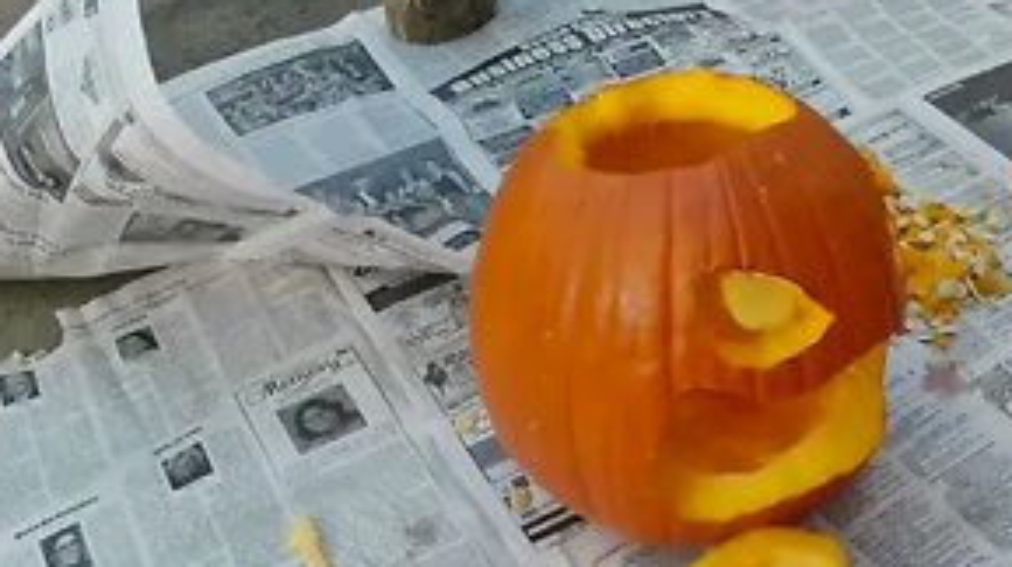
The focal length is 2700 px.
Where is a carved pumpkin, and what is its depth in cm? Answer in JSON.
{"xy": [688, 306], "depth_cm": 157.8}
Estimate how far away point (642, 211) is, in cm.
157.7
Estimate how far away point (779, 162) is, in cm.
160.0
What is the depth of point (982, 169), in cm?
201.4
